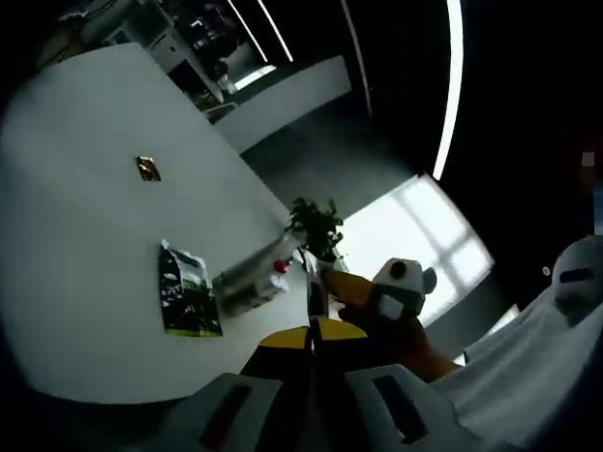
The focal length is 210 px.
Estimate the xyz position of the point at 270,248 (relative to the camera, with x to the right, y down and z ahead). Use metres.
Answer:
(-0.052, 0.037, 0.342)

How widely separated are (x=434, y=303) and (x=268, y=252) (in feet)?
8.237

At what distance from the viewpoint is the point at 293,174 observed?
325.5 cm

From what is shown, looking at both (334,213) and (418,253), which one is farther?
(418,253)

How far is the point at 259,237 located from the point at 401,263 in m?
0.603

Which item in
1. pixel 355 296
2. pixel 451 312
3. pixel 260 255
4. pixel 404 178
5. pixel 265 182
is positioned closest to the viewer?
pixel 355 296

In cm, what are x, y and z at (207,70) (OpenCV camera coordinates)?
(-136.5, -224.6, 209.3)

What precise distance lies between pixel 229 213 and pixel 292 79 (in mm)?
2651

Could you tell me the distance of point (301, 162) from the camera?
328.6 centimetres

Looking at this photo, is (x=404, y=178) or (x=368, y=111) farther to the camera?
(x=368, y=111)

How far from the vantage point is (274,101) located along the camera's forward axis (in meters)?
2.549

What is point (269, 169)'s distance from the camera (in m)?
3.419

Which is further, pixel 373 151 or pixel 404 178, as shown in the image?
pixel 373 151

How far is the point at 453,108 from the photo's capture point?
1.264 meters

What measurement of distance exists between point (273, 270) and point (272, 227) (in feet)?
2.166

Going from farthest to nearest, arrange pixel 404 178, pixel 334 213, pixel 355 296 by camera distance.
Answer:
pixel 404 178 > pixel 334 213 > pixel 355 296

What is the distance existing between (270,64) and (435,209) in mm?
5374

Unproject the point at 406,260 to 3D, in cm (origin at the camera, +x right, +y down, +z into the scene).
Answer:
(14.2, 4.8, 25.1)

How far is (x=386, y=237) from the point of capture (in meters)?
2.534

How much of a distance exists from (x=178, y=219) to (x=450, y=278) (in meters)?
2.777

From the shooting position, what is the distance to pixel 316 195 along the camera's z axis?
301.9cm

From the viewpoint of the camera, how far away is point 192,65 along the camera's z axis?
1.514 m

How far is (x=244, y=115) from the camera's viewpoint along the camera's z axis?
254.8 cm
